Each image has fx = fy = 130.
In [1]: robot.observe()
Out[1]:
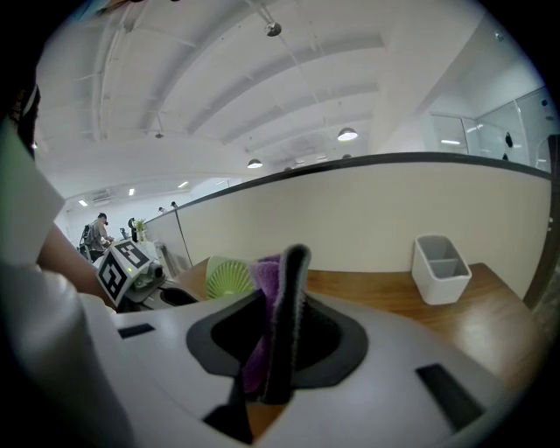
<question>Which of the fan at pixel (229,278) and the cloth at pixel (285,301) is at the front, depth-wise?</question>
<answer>The cloth</answer>
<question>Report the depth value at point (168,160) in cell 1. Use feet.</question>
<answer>About 9.7ft</answer>
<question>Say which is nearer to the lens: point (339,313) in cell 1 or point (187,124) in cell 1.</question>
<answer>Point (339,313) in cell 1</answer>
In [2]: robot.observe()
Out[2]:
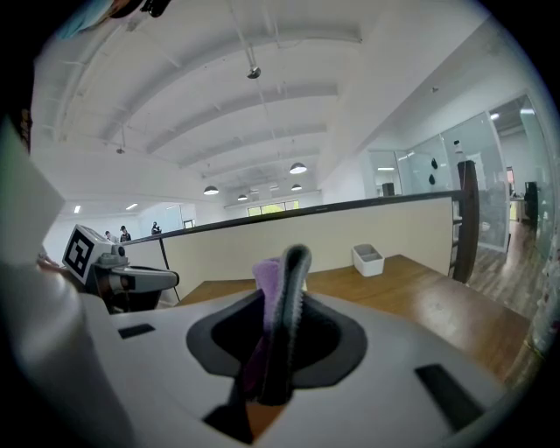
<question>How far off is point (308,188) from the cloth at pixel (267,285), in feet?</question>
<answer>About 20.0ft</answer>
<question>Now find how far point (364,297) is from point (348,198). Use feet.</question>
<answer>About 12.9ft</answer>
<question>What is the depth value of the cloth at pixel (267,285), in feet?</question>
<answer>About 0.3ft</answer>
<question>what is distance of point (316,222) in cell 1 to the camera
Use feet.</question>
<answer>About 1.1ft</answer>
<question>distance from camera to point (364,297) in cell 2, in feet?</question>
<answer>About 1.1ft</answer>
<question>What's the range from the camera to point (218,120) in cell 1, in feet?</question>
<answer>About 10.1ft</answer>
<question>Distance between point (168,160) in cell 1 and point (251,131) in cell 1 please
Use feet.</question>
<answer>About 9.2ft</answer>
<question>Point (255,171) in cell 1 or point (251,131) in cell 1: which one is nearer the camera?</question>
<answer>Point (251,131) in cell 1</answer>
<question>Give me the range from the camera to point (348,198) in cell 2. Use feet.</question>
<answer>About 12.2ft</answer>
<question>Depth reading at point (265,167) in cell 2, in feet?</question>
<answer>About 16.9ft</answer>
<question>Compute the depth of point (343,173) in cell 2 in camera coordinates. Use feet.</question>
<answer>About 12.4ft</answer>
